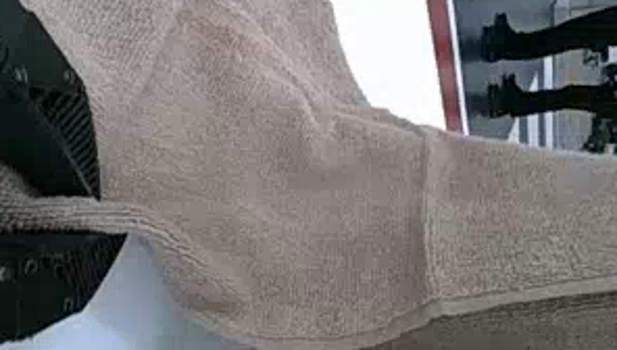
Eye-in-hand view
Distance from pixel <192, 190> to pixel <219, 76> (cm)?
5.9 centimeters
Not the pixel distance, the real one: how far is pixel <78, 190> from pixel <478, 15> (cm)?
350.9 centimeters
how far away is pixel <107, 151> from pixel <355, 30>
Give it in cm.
21.7 centimeters
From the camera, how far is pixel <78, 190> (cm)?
16.1 centimeters
